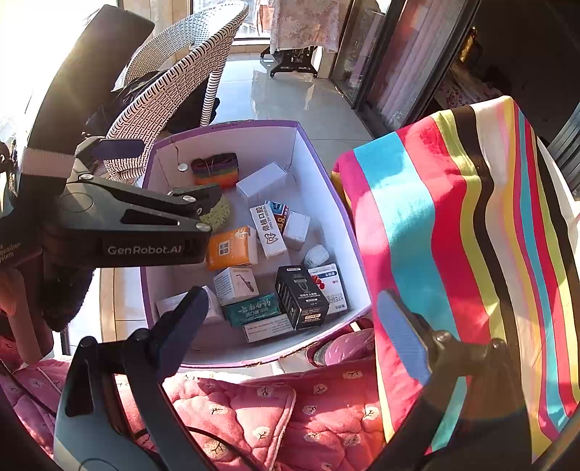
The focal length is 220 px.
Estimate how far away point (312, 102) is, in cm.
133.2
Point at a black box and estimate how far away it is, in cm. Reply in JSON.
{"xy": [300, 294], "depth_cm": 24.9}
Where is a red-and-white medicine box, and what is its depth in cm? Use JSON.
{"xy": [328, 286], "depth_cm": 28.7}
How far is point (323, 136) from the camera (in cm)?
116.8
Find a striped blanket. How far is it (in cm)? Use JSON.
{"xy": [452, 232], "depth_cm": 21.9}
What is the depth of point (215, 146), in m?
0.330
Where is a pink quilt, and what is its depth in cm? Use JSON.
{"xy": [253, 409], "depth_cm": 16.0}
